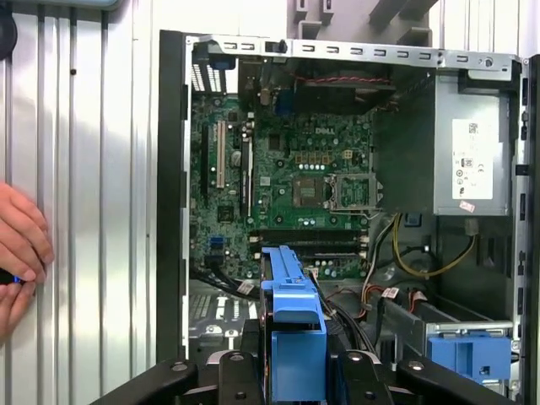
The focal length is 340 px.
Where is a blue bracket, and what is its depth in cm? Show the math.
Pixel: (299, 348)
Opposite edges: (274, 326), (324, 321)
Size in pixels = √((324 − 274)² + (326 − 321)²) = 50 px
True size ≈ 2.0 cm
Distance from the camera = focal length × true size / size in pixels = 340 × 2.0 / 50 = 13.6 cm
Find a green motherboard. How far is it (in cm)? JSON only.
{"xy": [312, 181], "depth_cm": 45.3}
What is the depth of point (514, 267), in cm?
32.3
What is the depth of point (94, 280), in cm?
44.6
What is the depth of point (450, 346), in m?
0.31
